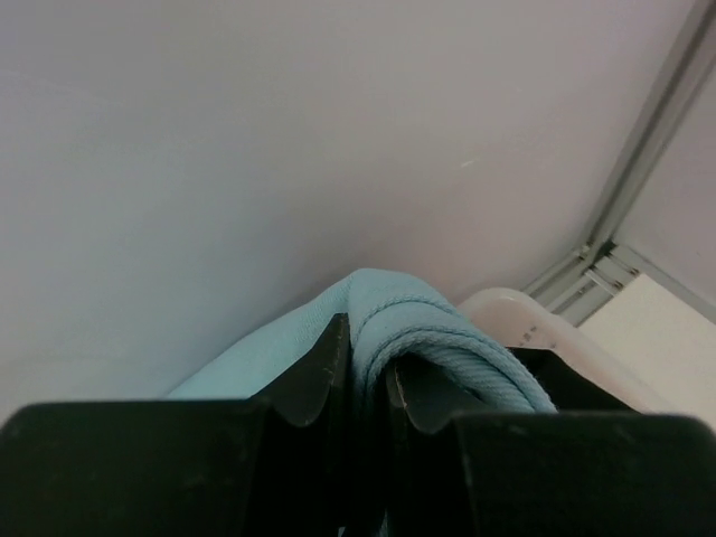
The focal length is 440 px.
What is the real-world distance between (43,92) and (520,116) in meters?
0.253

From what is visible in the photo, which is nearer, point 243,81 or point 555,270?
point 243,81

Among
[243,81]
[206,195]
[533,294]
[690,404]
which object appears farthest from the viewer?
[533,294]

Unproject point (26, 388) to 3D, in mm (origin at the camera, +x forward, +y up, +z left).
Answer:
(187, -52, 146)

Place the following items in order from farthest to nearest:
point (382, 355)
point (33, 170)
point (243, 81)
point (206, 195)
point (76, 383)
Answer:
point (76, 383), point (206, 195), point (243, 81), point (33, 170), point (382, 355)

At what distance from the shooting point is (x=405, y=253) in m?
0.307

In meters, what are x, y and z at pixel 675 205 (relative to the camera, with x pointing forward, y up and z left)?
(0.456, 0.067, -0.328)

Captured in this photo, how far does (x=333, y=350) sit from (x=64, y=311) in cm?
13.1

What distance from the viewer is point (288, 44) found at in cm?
15.5

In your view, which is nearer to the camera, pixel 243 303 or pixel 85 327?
pixel 85 327

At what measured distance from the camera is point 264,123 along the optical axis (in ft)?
0.561

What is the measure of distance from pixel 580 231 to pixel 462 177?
30.3cm

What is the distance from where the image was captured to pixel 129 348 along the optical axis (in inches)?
8.20

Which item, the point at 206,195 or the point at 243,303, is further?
the point at 243,303

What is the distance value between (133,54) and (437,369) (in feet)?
0.410

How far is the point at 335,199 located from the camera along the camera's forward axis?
0.227 metres

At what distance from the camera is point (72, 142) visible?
0.135 meters

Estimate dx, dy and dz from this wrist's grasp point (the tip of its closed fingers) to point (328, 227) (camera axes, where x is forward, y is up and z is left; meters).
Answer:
(0.089, 0.042, 0.020)

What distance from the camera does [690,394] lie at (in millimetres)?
432

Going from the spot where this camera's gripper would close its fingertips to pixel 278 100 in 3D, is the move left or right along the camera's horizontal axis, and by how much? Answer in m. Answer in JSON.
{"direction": "left", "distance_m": 0.034}

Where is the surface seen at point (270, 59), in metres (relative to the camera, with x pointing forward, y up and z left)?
(0.155, 0.075, 0.033)

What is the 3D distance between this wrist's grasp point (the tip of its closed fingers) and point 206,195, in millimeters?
86

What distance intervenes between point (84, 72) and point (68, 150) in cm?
2.5

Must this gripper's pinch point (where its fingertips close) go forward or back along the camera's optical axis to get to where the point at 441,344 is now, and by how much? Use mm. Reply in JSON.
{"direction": "back", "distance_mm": 47}

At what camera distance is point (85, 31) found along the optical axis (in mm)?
118

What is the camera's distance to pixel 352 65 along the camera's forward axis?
0.581ft

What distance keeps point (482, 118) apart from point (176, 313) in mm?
201
